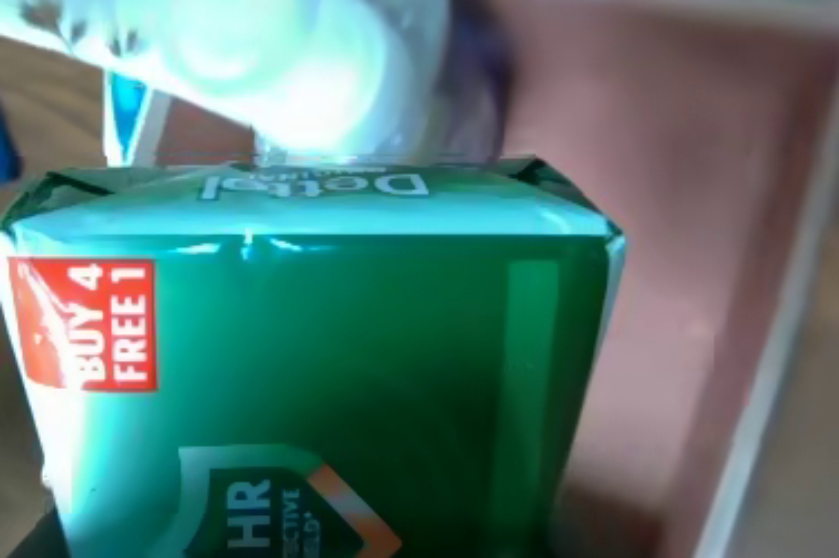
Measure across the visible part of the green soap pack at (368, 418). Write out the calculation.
Physical size ≈ 4.9 cm
Opposite edges: (35, 425), (578, 415)
Size in the image = sqrt((578 - 35)^2 + (425 - 415)^2) = 543 px
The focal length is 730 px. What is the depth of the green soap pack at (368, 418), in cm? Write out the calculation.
Distance = focal length * physical size / size in the image = 730 * 4.9 / 543 = 6.6 cm
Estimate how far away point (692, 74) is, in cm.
25.5
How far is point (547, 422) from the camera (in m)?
0.065
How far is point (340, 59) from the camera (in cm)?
17.1
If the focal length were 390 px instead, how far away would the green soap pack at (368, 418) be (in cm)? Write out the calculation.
Distance = focal length * physical size / size in the image = 390 * 4.9 / 543 = 3.5 cm
